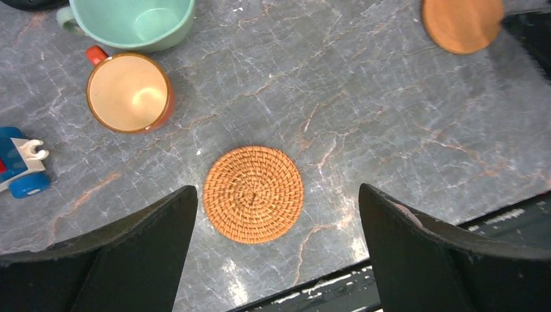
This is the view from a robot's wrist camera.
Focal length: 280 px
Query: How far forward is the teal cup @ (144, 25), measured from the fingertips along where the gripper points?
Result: ~19.0 centimeters
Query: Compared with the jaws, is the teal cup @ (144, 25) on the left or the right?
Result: left
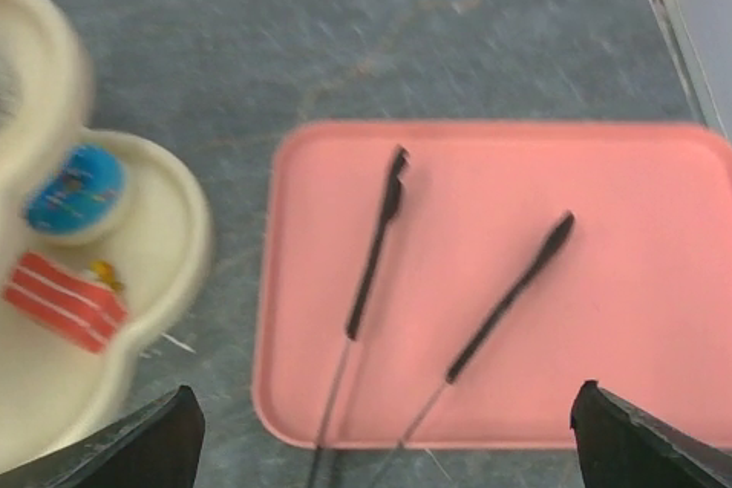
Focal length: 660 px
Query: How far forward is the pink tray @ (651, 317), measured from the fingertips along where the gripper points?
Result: ~17.3 centimeters
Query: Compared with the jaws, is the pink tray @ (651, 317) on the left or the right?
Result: right
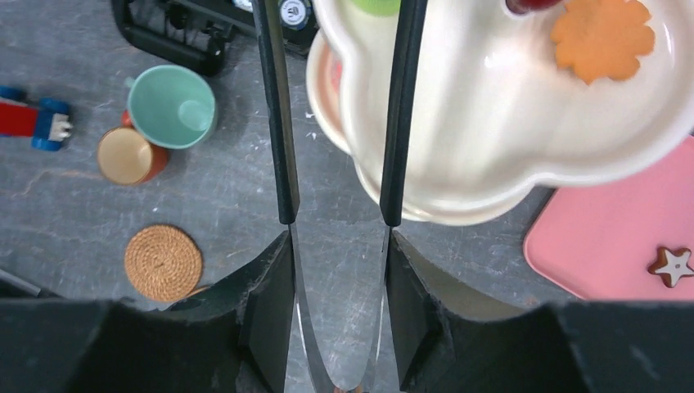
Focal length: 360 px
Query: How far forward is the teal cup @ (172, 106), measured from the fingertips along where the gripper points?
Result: ~26.9 centimeters
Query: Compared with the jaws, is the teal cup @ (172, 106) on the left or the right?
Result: left
